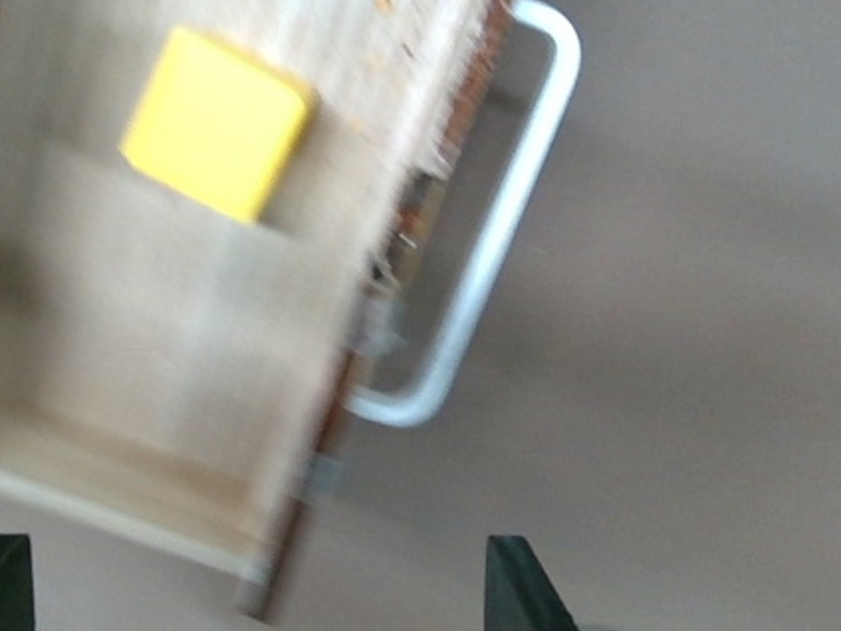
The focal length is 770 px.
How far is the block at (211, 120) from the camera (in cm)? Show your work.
Actual size: about 5.4 cm
Edge pixels: (145, 87), (288, 159)
Apparent size = sqrt((288 - 145)^2 + (159 - 87)^2) = 160 px
Depth = focal length * actual size / apparent size = 770 * 5.4 / 160 = 26.0 cm
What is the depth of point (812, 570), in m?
0.45
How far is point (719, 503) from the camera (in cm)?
45.0
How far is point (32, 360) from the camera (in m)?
0.35
